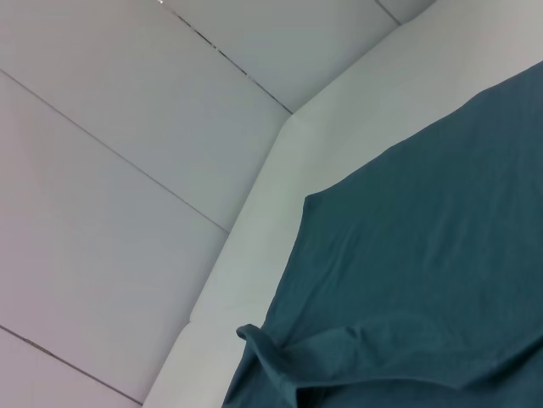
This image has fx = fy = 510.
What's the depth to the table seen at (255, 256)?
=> 89.2 cm
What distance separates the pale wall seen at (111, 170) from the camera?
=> 103.6 cm
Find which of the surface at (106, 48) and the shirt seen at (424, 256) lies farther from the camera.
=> The surface at (106, 48)
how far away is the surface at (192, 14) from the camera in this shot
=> 119.6 cm
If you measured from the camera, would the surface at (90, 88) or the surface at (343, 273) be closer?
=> The surface at (343, 273)
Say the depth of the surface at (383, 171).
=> 68.7 cm
